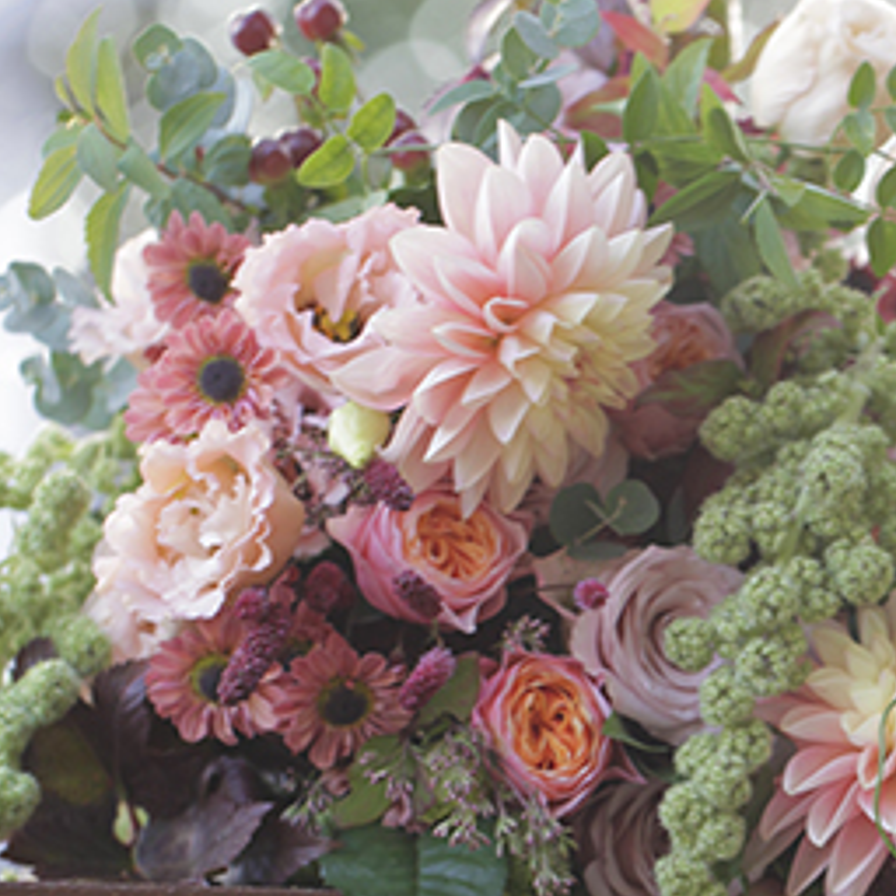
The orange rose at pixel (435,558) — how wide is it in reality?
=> Around 5.2 cm, I'd say.
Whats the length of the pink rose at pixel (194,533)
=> Approximately 7.4 cm.
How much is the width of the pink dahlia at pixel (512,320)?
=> It's about 10.1 cm across.
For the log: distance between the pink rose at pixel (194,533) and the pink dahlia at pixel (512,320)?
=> ~11.3 cm
